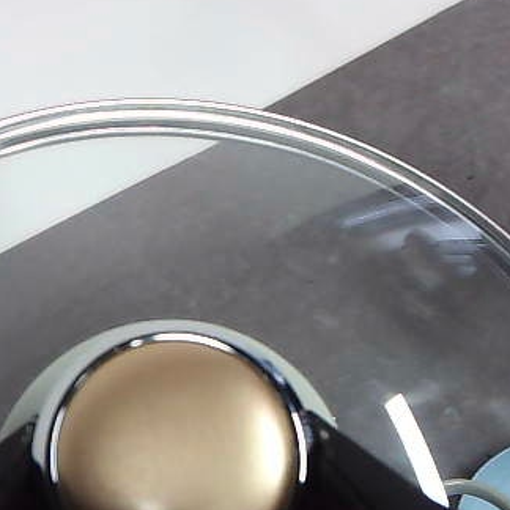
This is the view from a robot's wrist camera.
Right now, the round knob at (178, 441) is 1.3 in from the gripper tips.
